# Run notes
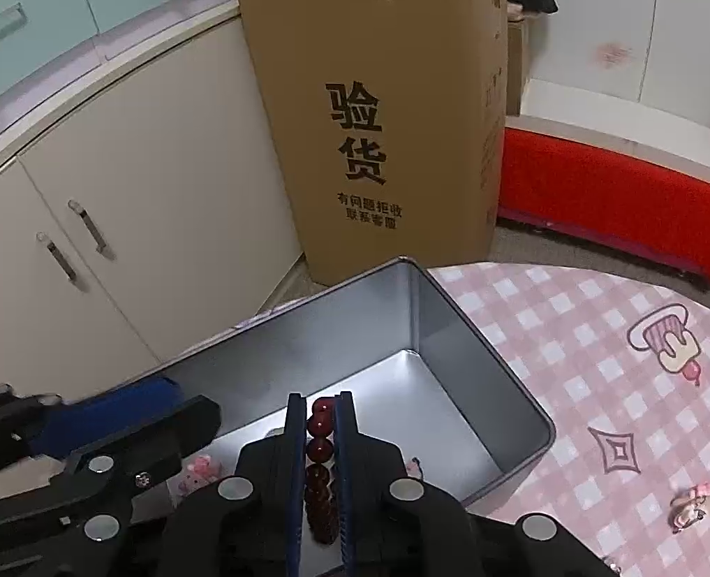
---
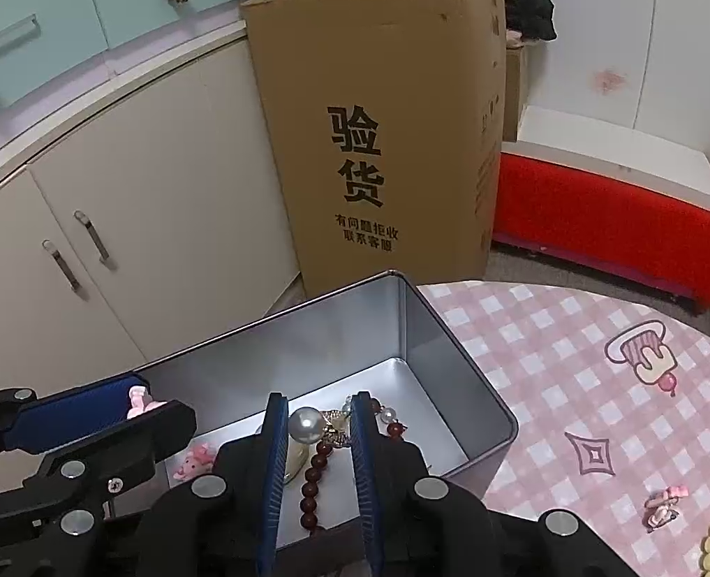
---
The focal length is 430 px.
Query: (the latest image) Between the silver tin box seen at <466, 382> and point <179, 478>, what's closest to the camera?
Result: silver tin box seen at <466, 382>
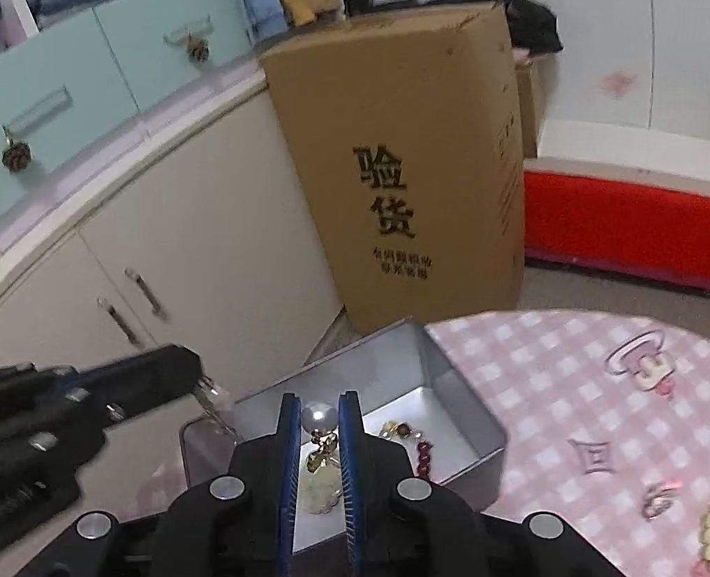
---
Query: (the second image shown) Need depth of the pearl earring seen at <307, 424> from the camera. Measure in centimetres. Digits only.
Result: 12.5
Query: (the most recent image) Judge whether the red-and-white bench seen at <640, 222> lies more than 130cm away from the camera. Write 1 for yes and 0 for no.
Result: 0
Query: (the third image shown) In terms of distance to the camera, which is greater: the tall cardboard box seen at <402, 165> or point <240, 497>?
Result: tall cardboard box seen at <402, 165>
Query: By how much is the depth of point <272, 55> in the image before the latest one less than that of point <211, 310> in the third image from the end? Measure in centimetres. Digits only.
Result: 17.5
